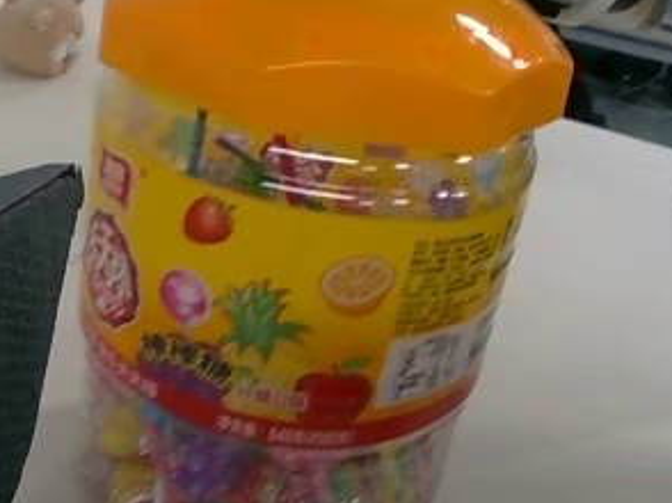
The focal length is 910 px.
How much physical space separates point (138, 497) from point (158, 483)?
13 millimetres

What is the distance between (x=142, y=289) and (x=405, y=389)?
78 mm

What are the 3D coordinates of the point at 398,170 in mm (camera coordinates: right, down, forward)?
(15, -20, 219)

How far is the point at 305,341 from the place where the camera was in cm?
24.2

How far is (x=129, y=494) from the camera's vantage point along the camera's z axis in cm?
29.2

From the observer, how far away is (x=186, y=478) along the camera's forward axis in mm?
276

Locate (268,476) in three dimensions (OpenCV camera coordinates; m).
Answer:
(-0.019, 0.064, 0.266)

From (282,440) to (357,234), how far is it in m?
0.068

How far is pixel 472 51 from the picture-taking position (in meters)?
0.215

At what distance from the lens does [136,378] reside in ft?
0.876

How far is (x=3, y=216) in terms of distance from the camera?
79 millimetres

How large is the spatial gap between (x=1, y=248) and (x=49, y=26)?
63.8 centimetres

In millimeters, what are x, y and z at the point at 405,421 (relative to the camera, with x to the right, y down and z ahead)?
(19, 47, 261)

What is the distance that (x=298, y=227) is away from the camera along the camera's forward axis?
0.744 ft

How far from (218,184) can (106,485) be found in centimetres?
12.6

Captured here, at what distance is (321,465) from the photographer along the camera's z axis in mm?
262

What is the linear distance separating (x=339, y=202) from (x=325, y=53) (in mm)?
37

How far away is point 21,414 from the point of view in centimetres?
8.4
